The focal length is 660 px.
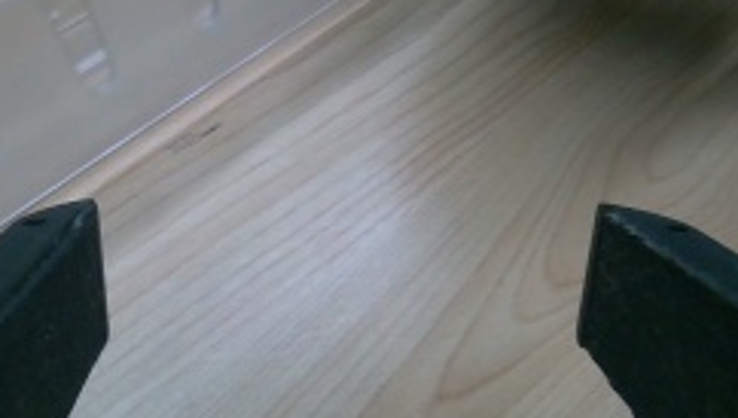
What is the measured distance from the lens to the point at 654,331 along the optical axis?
10.6 cm

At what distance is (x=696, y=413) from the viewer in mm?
97

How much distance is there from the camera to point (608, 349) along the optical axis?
0.128 meters

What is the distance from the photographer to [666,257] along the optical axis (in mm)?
101

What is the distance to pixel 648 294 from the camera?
10.7cm
